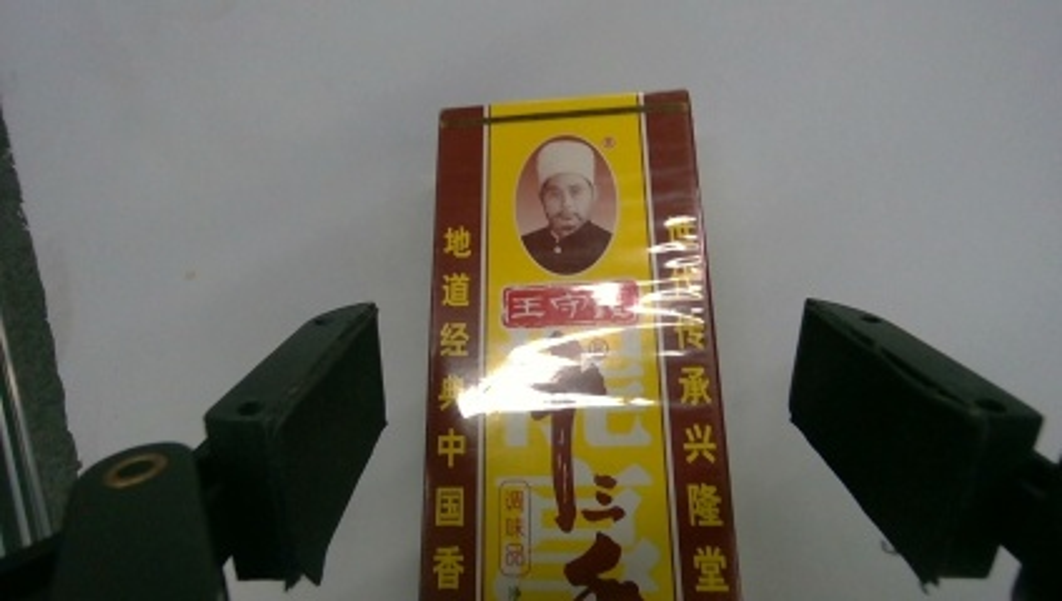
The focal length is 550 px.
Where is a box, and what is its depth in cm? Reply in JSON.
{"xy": [579, 509], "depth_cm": 10.2}
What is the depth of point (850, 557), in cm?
11.5
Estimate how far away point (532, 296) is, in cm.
11.5
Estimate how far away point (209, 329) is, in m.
0.148
